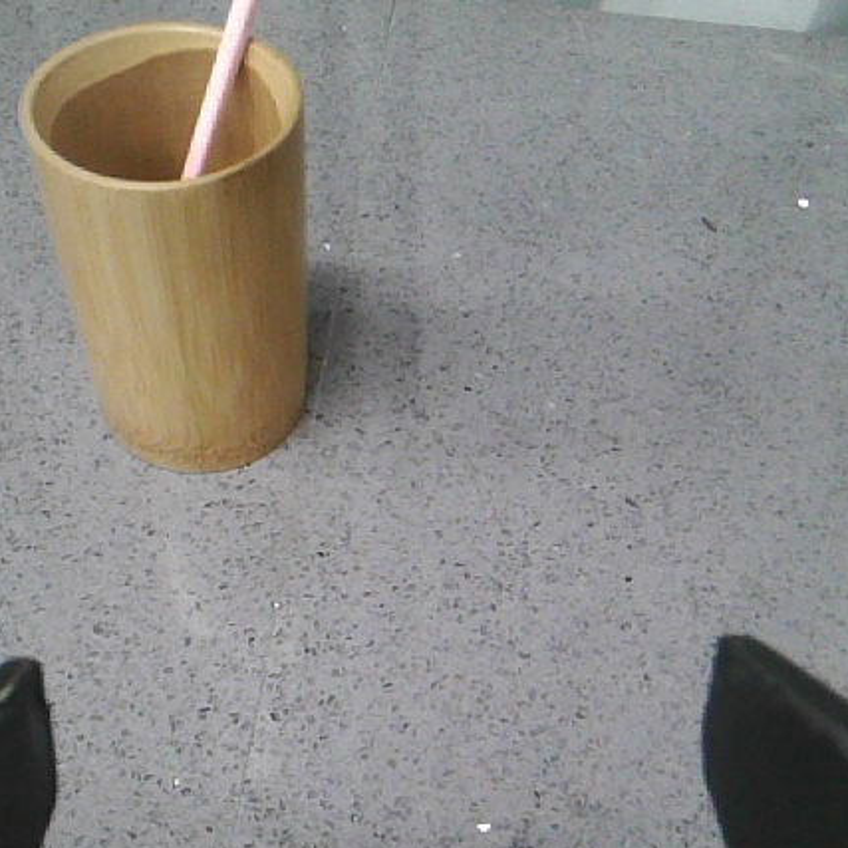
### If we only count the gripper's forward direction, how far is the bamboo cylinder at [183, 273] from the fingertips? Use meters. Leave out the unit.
0.180

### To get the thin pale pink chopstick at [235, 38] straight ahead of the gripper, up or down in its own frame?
up

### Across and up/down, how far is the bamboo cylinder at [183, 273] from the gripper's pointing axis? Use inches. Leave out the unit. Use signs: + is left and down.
[+2.3, -0.8]

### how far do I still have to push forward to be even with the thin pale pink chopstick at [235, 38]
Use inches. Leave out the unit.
8.8

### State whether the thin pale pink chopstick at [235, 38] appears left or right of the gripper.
left

